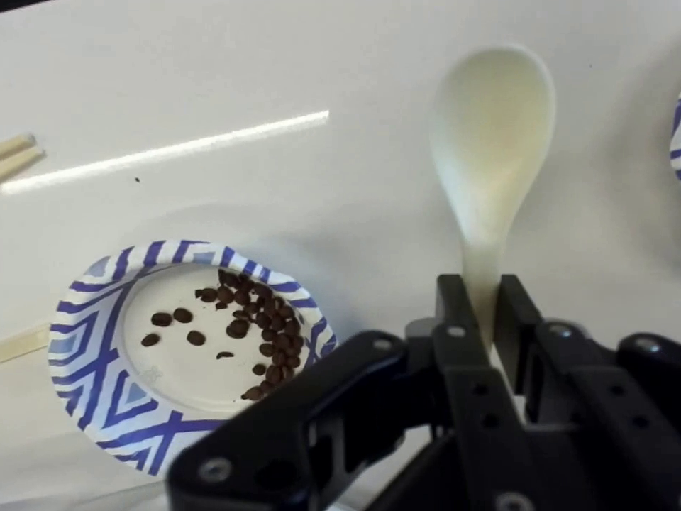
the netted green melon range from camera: No netted green melon in this image
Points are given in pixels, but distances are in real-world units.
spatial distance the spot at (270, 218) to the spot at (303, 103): 61 millimetres
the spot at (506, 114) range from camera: 149 millimetres
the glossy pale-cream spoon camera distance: 150 millimetres
